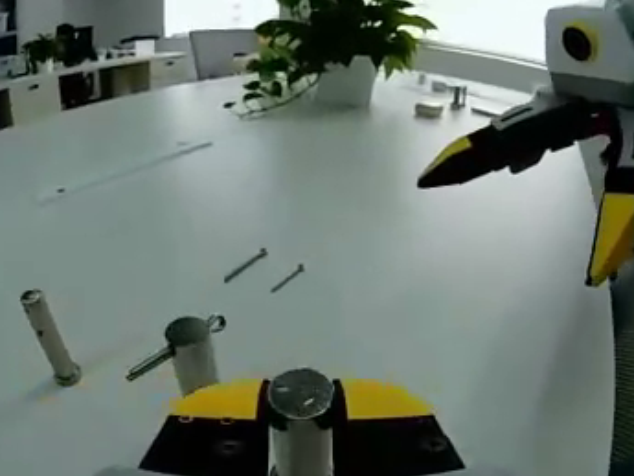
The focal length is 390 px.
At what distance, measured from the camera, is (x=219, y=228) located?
0.360 metres

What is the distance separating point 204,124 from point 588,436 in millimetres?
745

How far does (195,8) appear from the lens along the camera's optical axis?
3325 millimetres

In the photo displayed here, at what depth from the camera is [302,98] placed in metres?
0.962

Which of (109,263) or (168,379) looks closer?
(168,379)

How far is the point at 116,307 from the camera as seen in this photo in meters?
0.253

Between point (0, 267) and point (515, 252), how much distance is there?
1.610ft

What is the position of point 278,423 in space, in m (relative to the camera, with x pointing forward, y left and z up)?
(0.105, 0.011, -0.055)

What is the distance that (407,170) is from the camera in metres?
0.531

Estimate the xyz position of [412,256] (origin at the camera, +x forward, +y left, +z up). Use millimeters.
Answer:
(338, -85, -17)

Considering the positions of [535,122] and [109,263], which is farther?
[109,263]

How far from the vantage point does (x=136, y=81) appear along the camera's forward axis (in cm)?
298.8

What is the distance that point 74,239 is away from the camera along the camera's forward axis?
32.4 centimetres

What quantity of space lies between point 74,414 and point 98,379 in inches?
1.14

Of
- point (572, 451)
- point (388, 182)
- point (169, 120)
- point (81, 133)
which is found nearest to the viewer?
point (572, 451)

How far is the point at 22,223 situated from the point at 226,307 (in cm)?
27.7

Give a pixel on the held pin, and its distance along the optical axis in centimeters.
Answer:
[304,436], 10.6 centimeters

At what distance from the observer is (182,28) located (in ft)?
11.591
